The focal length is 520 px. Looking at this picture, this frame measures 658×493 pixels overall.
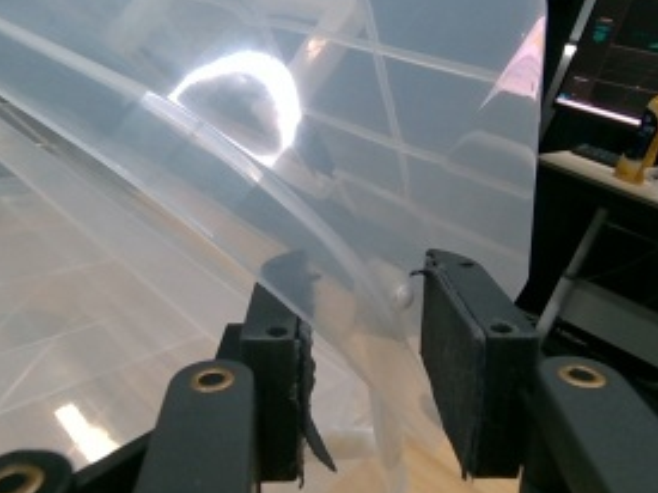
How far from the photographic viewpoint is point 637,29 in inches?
53.06

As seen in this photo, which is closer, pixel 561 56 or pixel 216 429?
pixel 216 429

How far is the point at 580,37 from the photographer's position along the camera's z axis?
4.679ft

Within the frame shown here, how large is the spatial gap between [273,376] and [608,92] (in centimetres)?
159.7

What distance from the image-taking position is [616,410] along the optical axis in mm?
62

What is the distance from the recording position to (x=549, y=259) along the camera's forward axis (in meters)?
1.865

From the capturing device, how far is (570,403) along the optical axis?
6.4 centimetres

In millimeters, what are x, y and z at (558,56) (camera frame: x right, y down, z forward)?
(652, -540, 1487)

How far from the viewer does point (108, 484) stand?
61 millimetres

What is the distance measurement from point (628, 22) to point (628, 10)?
2.9cm

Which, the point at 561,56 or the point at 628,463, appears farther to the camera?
the point at 561,56

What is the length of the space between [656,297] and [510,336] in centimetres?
188.9

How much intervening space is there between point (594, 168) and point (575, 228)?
0.625 m

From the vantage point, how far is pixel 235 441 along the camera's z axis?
5.7 cm

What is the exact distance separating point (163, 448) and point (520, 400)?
0.049 metres

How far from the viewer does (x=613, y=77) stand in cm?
139.9

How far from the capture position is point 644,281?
65.40 inches

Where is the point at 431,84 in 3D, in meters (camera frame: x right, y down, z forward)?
(0.033, -0.052, 0.170)

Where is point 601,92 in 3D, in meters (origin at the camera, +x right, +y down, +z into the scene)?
(0.740, -0.419, 1.420)

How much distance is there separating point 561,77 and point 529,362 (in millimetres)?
1610
